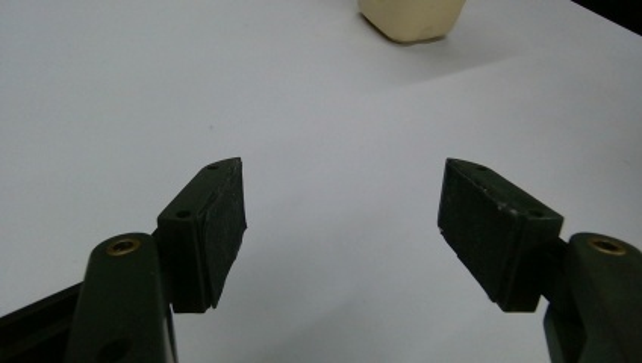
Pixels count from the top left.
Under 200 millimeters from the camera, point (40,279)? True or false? True.
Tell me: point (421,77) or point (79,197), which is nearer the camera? I'd say point (79,197).
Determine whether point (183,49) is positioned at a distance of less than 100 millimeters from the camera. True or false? False.
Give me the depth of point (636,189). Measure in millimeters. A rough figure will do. It's about 239 millimeters away.
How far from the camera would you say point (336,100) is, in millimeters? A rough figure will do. Looks like 250 millimeters.
